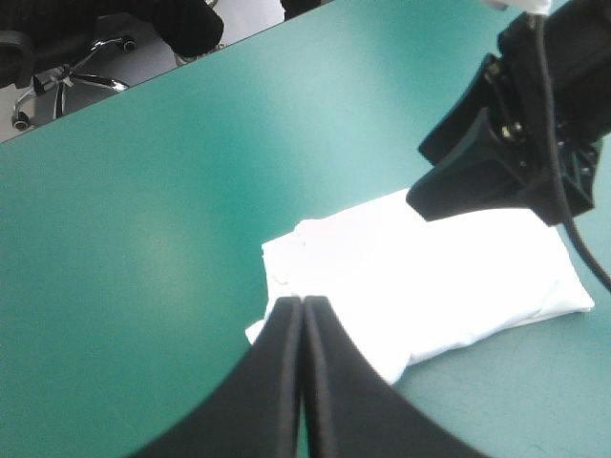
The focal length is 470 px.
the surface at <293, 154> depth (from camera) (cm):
54
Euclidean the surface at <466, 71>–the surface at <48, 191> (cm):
52
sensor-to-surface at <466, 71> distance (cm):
53
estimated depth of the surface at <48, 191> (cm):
60
